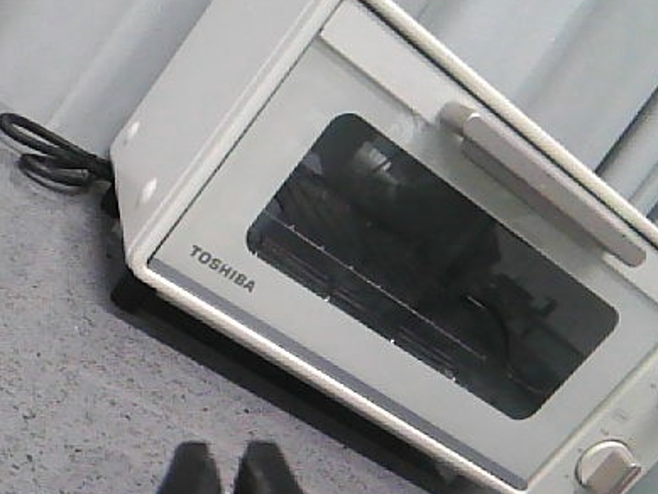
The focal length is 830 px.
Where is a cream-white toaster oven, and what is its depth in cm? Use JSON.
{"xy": [362, 146], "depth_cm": 41.3}
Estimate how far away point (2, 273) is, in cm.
39.5
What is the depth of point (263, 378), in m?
0.497
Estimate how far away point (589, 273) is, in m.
0.465
